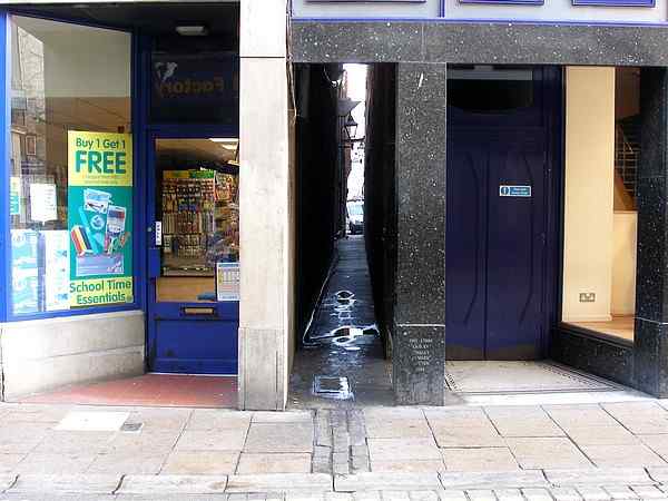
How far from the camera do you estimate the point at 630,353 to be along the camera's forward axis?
6.98 meters

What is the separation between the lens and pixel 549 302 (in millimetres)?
8273

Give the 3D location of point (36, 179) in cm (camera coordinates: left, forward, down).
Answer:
(298, 704, -71)

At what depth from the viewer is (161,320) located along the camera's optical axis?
7699 mm

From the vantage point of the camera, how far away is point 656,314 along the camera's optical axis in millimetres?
6648

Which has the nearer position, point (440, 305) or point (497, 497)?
point (497, 497)

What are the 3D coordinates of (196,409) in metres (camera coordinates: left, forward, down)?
(1.24, 6.36, 1.44)

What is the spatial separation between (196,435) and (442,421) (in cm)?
207

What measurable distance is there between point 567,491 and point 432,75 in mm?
3693

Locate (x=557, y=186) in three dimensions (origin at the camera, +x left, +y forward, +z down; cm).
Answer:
(-261, 823, -75)

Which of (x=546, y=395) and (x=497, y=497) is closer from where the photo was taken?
(x=497, y=497)

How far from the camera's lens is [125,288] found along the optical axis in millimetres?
7668

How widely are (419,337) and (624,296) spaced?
3642 millimetres

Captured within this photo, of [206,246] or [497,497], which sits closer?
[497,497]

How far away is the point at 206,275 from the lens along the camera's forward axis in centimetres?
779

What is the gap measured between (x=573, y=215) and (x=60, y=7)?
594 cm

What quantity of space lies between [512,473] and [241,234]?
2997 millimetres

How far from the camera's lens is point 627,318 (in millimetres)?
8461

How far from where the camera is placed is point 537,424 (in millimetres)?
5953

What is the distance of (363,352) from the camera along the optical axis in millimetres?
8898

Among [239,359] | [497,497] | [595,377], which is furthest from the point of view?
[595,377]

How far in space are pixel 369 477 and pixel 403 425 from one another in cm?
110

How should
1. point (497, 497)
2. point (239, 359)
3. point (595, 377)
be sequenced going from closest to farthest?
point (497, 497), point (239, 359), point (595, 377)
